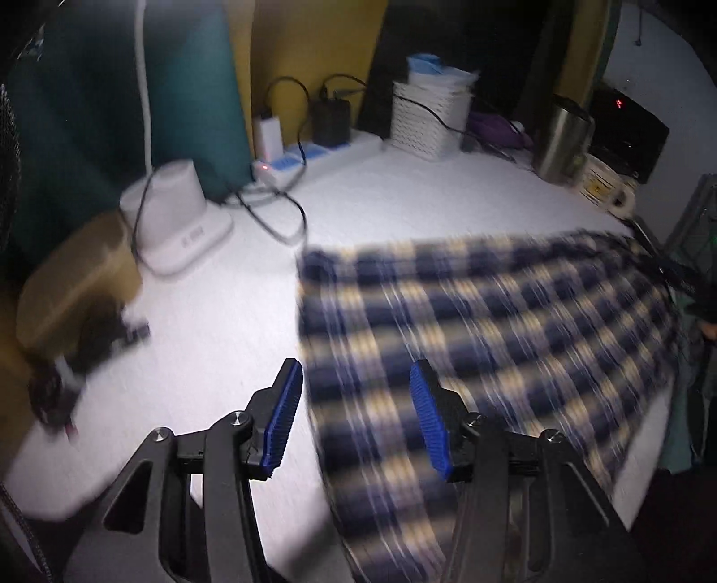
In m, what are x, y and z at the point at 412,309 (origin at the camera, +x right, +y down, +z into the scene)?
(0.041, 0.009, 0.200)

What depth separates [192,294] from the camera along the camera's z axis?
211 mm

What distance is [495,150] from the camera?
419 mm

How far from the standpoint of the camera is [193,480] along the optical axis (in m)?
0.12

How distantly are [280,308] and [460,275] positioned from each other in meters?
0.15

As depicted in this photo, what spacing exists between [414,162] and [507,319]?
0.931 feet

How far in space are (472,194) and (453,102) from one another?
0.485 feet

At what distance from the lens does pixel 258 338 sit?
192 millimetres

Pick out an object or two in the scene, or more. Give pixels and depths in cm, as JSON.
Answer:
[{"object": "plaid pants", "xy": [471, 332], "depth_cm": 18.8}, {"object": "white desk", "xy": [251, 323], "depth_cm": 19.9}]

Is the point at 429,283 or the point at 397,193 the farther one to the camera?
the point at 397,193

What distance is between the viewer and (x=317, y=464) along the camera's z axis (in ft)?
0.47

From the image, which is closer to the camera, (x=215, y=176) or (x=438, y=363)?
(x=438, y=363)

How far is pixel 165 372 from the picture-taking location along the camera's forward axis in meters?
0.17

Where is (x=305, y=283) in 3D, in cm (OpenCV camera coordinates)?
(-4.1, -1.2, 21.4)

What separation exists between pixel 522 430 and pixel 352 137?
41.1 centimetres

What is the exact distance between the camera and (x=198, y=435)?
0.07 meters

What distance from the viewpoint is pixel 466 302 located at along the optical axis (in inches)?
8.01

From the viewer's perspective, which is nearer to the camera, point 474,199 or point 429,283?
point 429,283
